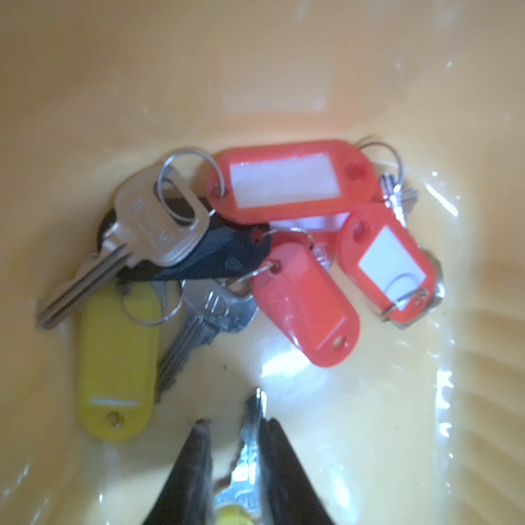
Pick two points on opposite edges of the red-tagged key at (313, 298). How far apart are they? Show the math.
Real size ≈ 2.1 cm
Endpoints: (281, 330), (332, 280)
Size in the image = √((332 - 281)² + (330 - 280)²) = 71 px
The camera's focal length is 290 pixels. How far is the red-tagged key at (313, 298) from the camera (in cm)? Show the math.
Depth = focal length · real size / size in the image = 290 · 2.1 / 71 = 8.6 cm
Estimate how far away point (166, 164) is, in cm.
8.1
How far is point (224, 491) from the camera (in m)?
0.104
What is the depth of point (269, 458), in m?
0.079
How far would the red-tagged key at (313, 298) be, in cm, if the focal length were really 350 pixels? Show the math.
Depth = focal length · real size / size in the image = 350 · 2.1 / 71 = 10.4 cm
